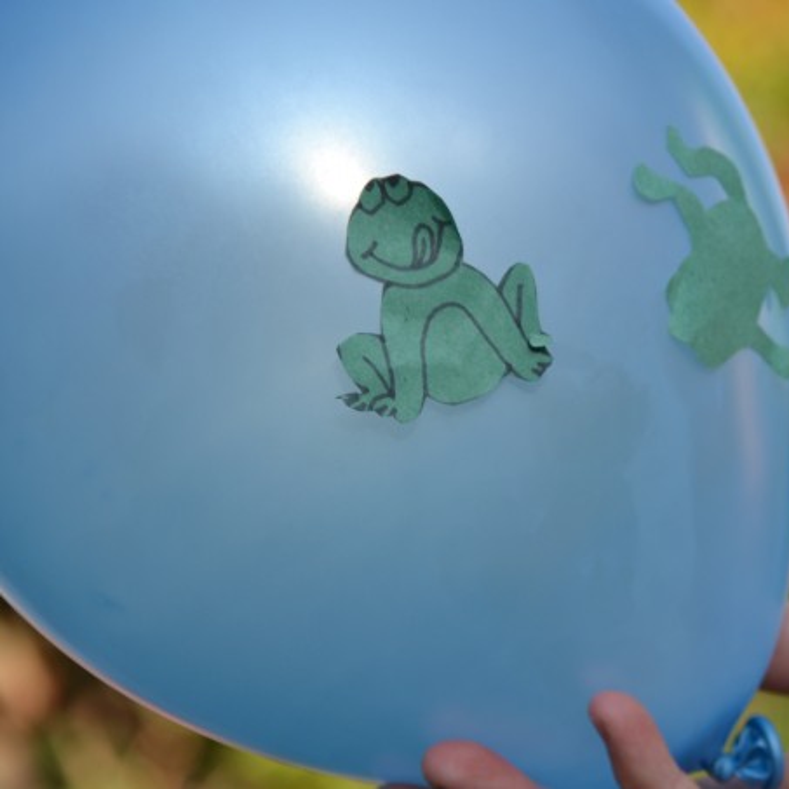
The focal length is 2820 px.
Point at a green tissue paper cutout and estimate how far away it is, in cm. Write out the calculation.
Location: (720, 263)
Endpoints: (674, 129), (779, 375)
Apparent span = √((779 - 674)² + (375 - 129)²) = 267 px
Physical span ≈ 7.5 cm
Distance = focal length × physical span / apparent span = 2820 × 7.5 / 267 = 79.2 cm
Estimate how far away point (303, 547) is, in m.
0.745
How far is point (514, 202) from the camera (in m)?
0.753
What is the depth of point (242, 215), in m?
0.740
